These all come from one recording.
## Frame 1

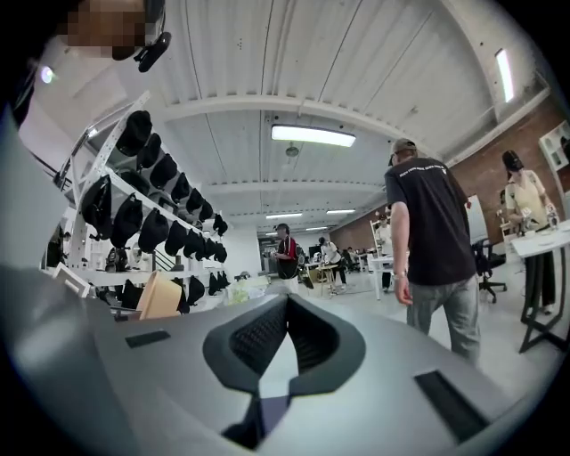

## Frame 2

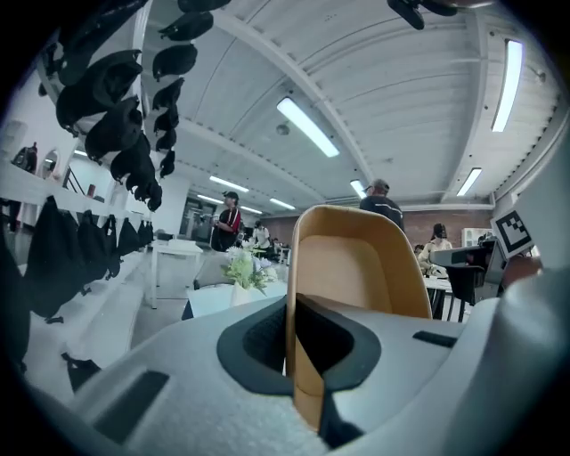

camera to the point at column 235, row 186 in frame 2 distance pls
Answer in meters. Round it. I'd estimate 3.6 meters.
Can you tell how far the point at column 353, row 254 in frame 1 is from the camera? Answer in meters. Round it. About 5.0 meters.
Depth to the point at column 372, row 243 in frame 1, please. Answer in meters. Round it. About 4.5 meters from the camera.
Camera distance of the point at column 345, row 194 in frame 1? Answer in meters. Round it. Maybe 4.1 meters.
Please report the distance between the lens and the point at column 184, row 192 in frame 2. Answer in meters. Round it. The depth is 4.1 meters.
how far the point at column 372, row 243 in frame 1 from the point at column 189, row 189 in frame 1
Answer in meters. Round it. My estimate is 5.3 meters.
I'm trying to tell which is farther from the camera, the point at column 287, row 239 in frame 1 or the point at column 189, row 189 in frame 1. The point at column 287, row 239 in frame 1.
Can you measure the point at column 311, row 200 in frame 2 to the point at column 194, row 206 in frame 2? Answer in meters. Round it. Roughly 4.5 meters in a straight line.
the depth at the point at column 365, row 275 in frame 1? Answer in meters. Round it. Somewhere near 4.2 meters.
